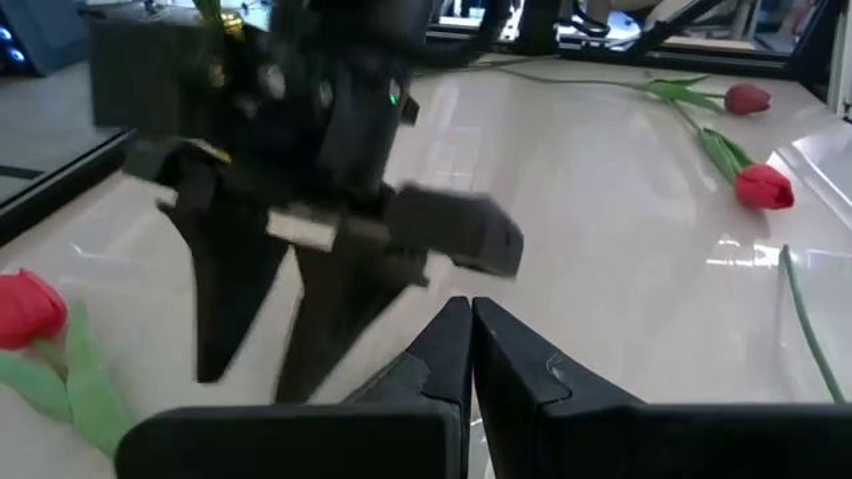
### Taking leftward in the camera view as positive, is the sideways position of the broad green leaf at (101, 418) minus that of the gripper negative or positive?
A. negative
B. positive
B

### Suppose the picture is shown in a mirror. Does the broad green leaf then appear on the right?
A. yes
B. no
A

